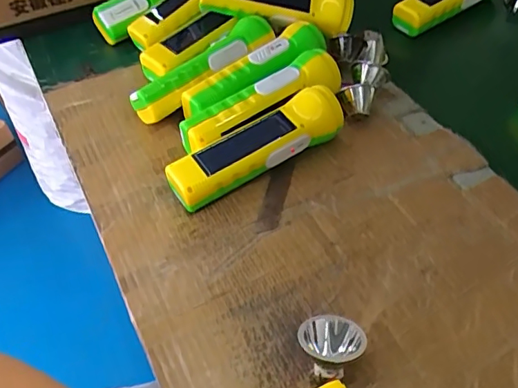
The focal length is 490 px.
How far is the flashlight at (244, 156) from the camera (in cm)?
44.3
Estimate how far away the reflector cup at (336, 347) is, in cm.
33.4
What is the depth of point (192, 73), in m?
0.489
